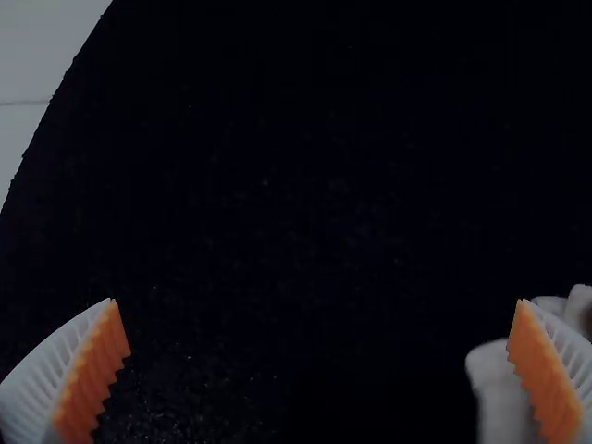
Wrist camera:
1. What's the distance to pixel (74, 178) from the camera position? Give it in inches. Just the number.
9.5
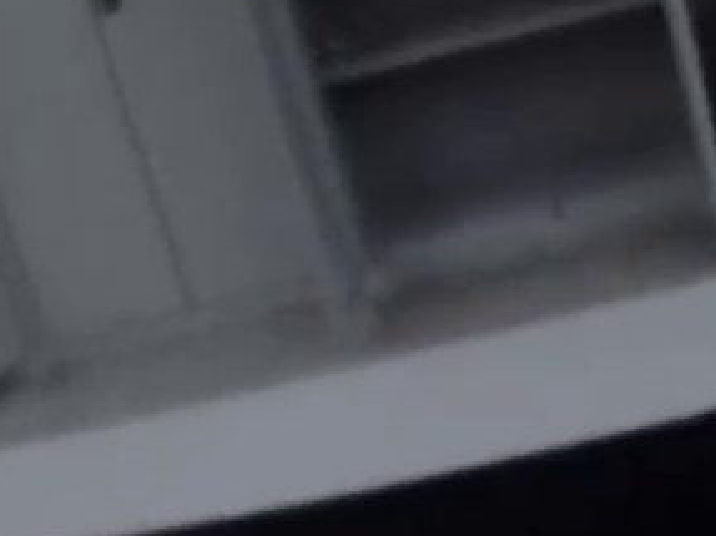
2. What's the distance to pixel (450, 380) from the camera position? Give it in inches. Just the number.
44.4
